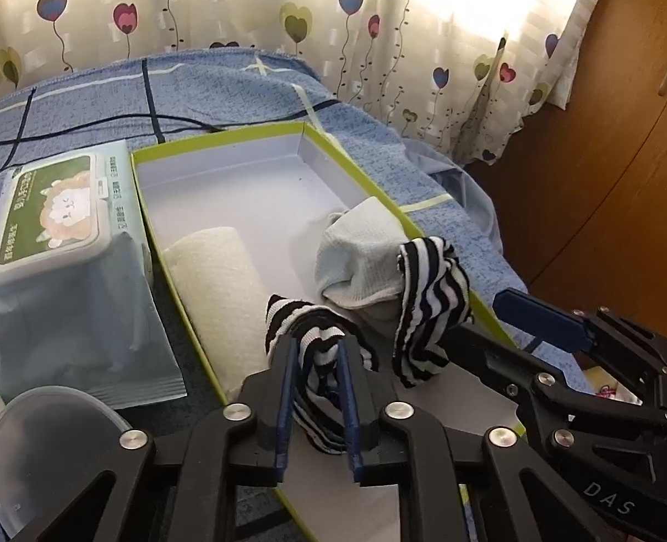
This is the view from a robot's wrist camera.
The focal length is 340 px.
1. What depth would a depth sensor at the camera report for the spot at pixel column 103, row 76 (inches)?
Around 12.2 in.
2. What is the true 3D distance from the spot at pixel column 203, row 214 to the spot at pixel column 405, row 0 (inches)?
Around 24.0 in.
3. From the camera, how far is the spot at pixel column 130, row 383 (inches)?
Around 4.6 in.
4. How far from the camera would you say the spot at pixel column 203, row 214 is (inches)?
Around 8.6 in.
5. Which is nearer to us in this shot, the spot at pixel column 102, row 361 or the spot at pixel column 446, row 438?
The spot at pixel column 446, row 438.
6. Is the distance from the camera to the spot at pixel column 100, row 278 greater than the distance to the spot at pixel column 405, row 0? (yes/no)
No.
